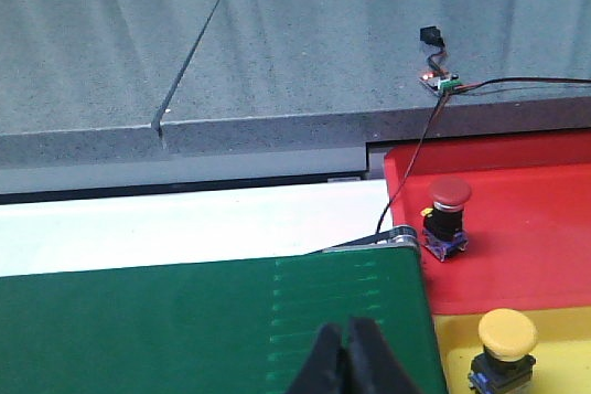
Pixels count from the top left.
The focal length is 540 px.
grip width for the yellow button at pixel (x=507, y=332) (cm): 3.6
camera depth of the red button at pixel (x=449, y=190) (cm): 47.9
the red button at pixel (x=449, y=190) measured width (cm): 3.6
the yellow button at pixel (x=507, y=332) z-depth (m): 0.357
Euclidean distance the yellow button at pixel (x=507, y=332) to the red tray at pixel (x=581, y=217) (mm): 244
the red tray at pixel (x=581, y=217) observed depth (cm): 54.9
